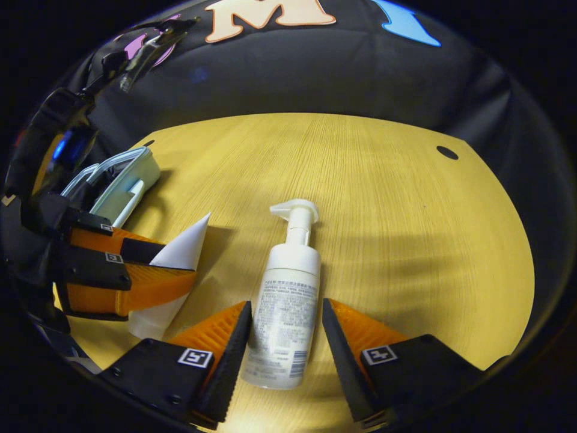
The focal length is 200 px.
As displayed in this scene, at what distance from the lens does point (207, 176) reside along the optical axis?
0.312m

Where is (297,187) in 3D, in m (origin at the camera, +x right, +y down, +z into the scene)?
(0.012, -0.046, 0.265)

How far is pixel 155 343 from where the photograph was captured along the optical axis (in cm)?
5.8

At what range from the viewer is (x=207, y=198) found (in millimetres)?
271

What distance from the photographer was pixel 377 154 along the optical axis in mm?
311

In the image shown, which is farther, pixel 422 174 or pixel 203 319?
pixel 422 174

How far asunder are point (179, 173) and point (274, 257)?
1.027 feet

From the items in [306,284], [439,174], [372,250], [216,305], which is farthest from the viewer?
[439,174]

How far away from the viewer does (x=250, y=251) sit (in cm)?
20.1

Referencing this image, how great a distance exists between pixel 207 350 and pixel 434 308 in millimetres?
201

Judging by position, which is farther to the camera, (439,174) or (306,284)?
(439,174)

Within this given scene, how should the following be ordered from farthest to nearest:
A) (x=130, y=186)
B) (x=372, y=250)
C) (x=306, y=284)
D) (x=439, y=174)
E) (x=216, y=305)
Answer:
(x=439, y=174), (x=130, y=186), (x=372, y=250), (x=216, y=305), (x=306, y=284)

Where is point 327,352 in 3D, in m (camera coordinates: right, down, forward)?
(0.033, 0.127, 0.120)

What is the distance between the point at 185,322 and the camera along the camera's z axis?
0.476 ft

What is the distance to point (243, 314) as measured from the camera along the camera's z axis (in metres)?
0.118

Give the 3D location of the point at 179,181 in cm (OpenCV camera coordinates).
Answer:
(-20.6, -7.7, 31.7)

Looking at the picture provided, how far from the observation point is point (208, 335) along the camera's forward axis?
0.084 metres

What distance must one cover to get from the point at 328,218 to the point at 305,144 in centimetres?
20.7

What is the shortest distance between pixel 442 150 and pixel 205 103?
727mm

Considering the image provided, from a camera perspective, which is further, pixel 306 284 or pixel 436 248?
pixel 436 248

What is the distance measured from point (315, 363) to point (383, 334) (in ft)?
0.249

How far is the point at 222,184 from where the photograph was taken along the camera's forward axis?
0.949ft

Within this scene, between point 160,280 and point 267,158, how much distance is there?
10.97 inches
